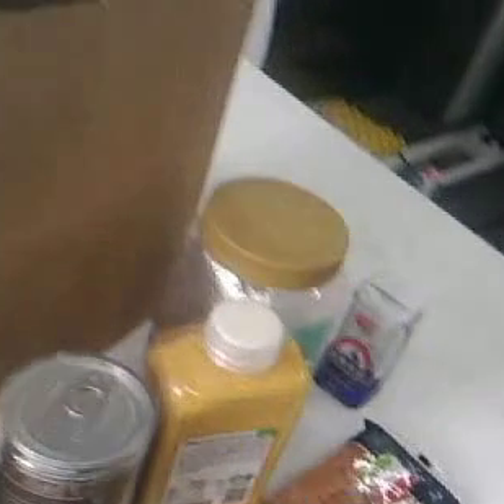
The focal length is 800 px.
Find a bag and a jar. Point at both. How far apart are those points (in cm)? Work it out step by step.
Bag: pixel (8, 155), depth ≈ 34.9 cm
Jar: pixel (273, 240), depth ≈ 47.5 cm
Gap across the image ≈ 10.9 cm
Depth gap = 47.5 - 34.9 = 12.6 cm
Distance = √(gap across the image² + depth gap²) = √(10.9² + 12.6²) = 16.7 cm
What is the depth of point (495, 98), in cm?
260.7
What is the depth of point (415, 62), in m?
2.707
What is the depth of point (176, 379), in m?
0.417
